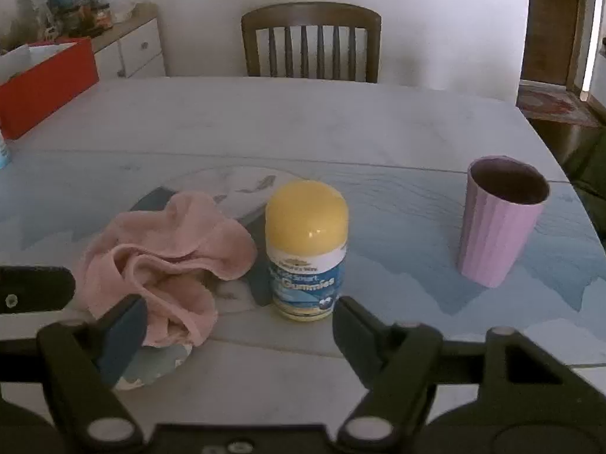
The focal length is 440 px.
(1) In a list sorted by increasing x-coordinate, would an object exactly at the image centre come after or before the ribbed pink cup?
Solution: before
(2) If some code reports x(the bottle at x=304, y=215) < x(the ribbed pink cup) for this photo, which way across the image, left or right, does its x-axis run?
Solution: right
